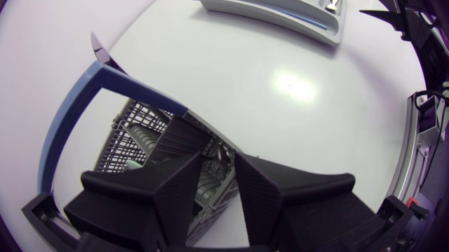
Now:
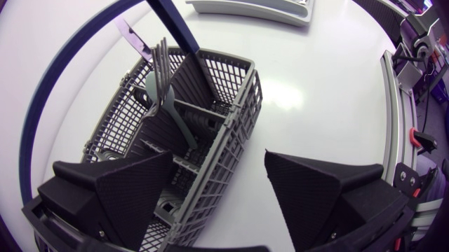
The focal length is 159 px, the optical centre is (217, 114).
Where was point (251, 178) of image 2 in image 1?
[240, 224]
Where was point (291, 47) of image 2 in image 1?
[313, 76]
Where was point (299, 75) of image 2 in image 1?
[315, 121]
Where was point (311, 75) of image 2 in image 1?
[329, 122]
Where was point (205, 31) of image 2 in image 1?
[212, 39]
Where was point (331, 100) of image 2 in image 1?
[342, 156]
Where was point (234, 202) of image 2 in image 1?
[222, 240]
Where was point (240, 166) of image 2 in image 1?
[232, 213]
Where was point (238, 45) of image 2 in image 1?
[250, 67]
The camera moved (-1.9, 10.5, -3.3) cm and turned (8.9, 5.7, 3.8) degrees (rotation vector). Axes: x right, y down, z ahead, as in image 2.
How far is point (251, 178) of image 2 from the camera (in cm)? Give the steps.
Match in image 1: (240, 224)
Lens distortion: too large to triangulate
Depth ≈ 20.4 cm
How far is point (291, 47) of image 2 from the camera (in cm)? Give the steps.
Match in image 1: (313, 76)
Lens distortion: too large to triangulate
Depth ≈ 28.9 cm
